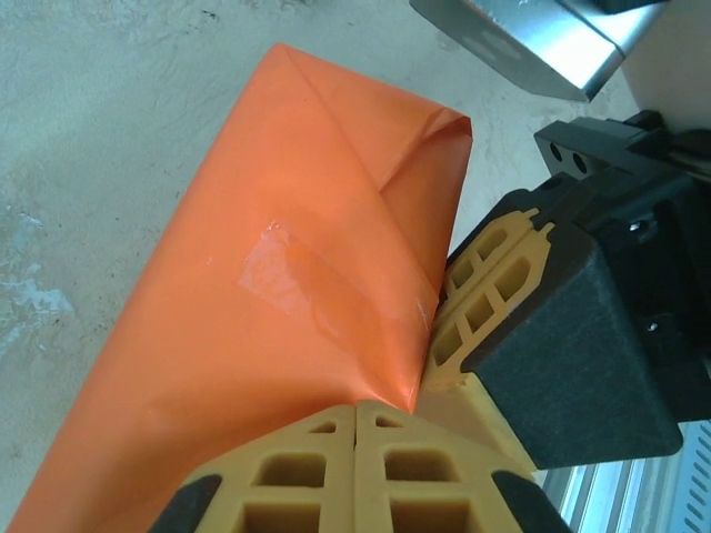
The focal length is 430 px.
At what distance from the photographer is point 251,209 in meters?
0.099

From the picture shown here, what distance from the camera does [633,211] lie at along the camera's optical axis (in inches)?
3.35

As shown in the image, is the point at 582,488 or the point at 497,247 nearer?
the point at 497,247

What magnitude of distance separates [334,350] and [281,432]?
0.024 meters

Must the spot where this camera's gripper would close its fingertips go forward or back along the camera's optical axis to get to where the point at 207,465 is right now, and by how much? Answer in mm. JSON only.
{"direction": "back", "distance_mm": 27}

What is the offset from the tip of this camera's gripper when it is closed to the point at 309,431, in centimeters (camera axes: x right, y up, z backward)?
(-0.8, 0.4, 1.6)

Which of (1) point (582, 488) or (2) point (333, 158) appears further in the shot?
(1) point (582, 488)

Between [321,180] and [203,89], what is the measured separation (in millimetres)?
214

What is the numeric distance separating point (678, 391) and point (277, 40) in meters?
0.316

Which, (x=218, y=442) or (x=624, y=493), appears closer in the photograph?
(x=218, y=442)

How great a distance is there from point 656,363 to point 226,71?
0.949 ft

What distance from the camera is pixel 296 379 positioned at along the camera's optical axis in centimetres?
9.3

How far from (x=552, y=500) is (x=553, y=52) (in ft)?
0.978

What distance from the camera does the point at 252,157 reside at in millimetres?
104

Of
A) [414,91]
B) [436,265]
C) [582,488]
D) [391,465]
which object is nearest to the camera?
[391,465]

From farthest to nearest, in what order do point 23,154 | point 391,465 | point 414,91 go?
point 414,91
point 23,154
point 391,465

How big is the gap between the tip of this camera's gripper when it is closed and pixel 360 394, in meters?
0.006

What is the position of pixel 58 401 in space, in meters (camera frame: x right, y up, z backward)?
(-0.137, -0.065, -0.201)

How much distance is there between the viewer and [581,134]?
123 mm

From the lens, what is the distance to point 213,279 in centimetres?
9.3

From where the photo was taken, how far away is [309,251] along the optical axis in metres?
0.100

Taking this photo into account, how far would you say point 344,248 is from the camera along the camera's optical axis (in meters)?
0.103

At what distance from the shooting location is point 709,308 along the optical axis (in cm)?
9.0

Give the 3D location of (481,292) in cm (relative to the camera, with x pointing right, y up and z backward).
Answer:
(3.3, -0.7, -10.9)

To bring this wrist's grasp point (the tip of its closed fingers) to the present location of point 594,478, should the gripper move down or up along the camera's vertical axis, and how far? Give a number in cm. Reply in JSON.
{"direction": "down", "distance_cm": 11.6}

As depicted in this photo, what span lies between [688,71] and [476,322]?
0.224 feet

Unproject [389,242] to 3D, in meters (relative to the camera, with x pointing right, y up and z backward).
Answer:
(0.010, 0.005, -0.109)
